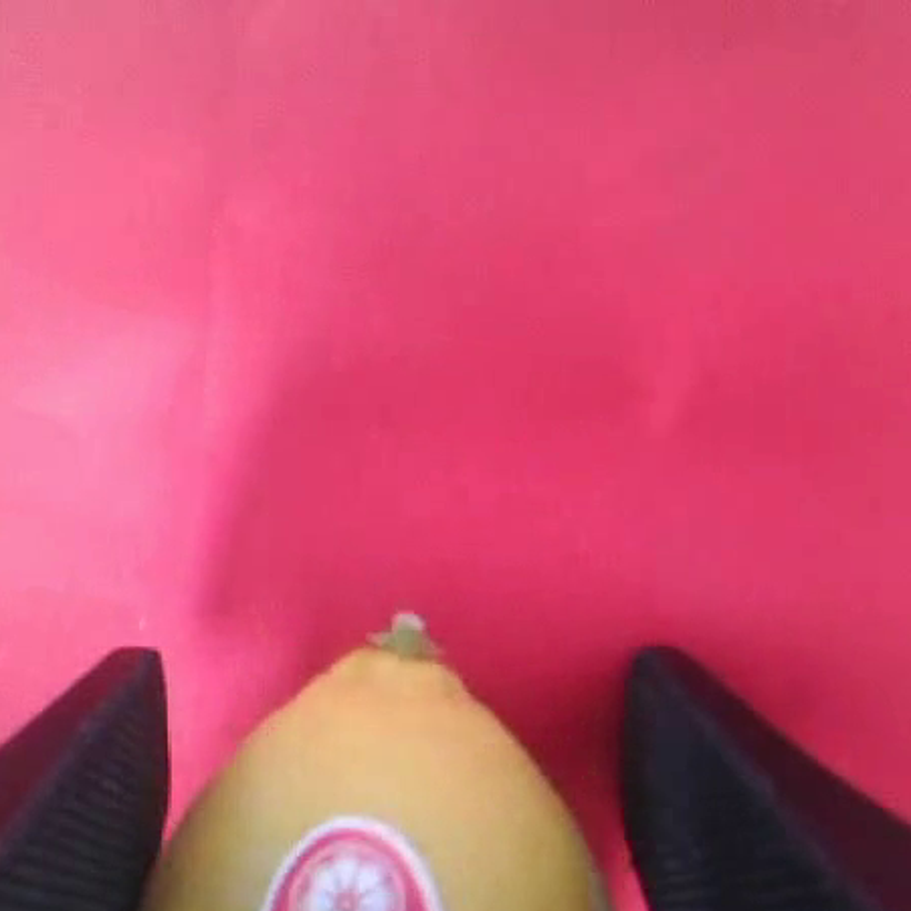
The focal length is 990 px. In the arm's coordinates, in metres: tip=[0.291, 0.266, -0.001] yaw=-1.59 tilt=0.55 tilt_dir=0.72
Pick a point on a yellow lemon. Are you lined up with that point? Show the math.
Yellow lemon: at (382, 829)
Where the gripper would land: (406, 725)
Gap right in the picture ≈ 0.007 m, after correcting for the viewing angle (in raw pixels, the point is left of the landing spot)
Gap up in the picture ≈ -0.004 m
Picture right, in the arm's axes = (cos(yaw), sin(yaw)) = (cos(-1.59), sin(-1.59)) = (-0.019, -1.000)
Picture up, in the arm's axes = (-sin(yaw), cos(yaw)) = (1.000, -0.019)
Move = gap right · picture right + gap up · picture up = 0.007 · (-0.019, -1.000) + (-0.004) · (1.000, -0.019) = (-0.004, -0.007) m
New position = tip + move = (0.291, 0.266) + (-0.004, -0.007) = (0.287, 0.259) m
Distance to move = √((-0.004)² + (-0.007)²) = 0.008 m
Lined up (within 0.02 m)? 0.008 < 0.02, so yes
